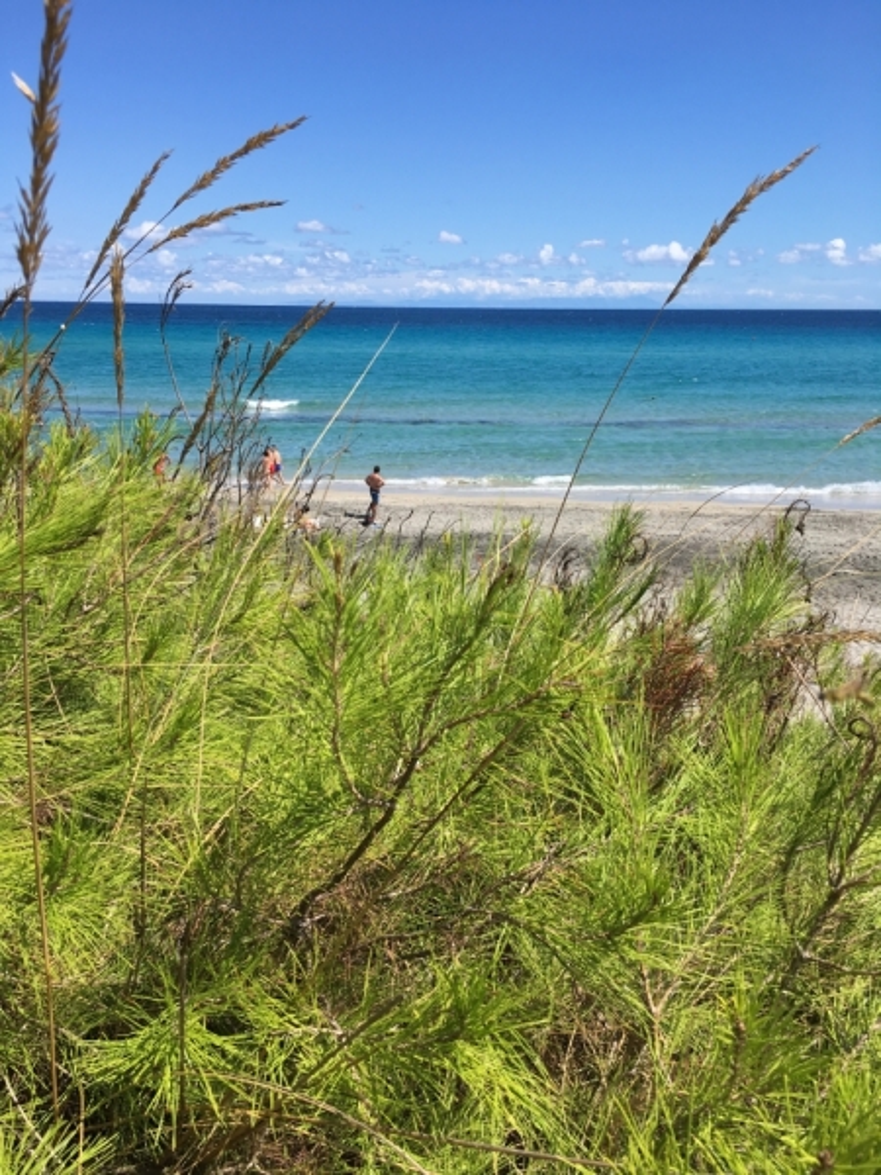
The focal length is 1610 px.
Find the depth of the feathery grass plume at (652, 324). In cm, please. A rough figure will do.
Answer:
212 cm
